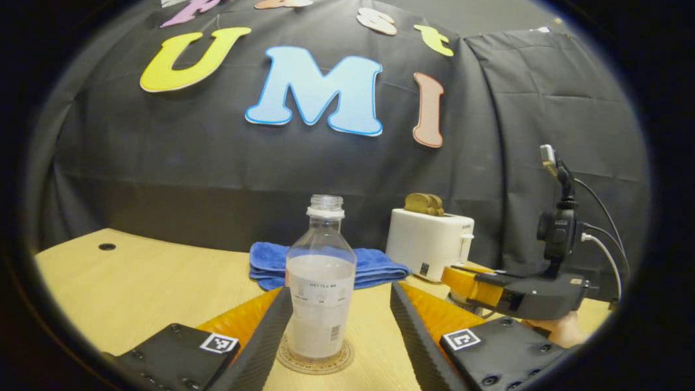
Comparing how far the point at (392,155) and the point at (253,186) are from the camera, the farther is the point at (392,155).
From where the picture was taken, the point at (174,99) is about 39.7 cm away.
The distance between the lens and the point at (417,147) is 59.5 cm.
